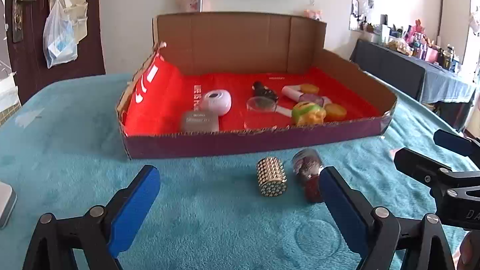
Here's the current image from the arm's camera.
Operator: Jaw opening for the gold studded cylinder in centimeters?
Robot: 2.5 cm.
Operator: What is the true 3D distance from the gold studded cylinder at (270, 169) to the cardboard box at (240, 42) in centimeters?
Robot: 30.9 cm.
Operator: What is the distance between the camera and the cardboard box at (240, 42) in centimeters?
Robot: 41.8 cm.
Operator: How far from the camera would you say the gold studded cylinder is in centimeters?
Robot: 18.0 cm.
